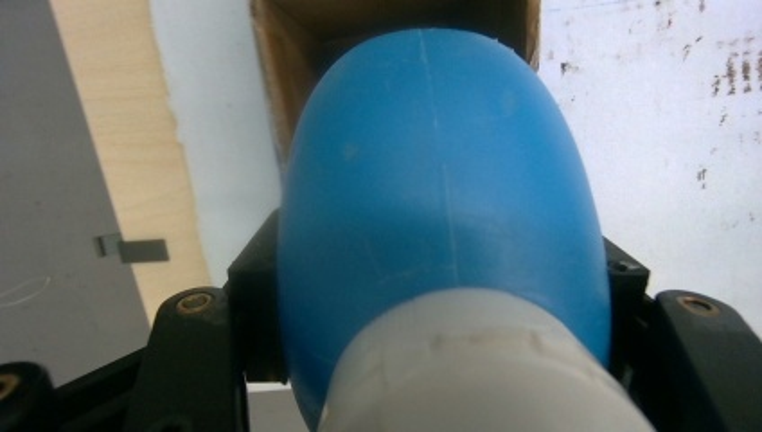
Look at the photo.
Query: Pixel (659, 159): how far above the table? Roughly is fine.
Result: About 0 cm.
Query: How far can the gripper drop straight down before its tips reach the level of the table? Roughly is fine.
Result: About 22 cm.
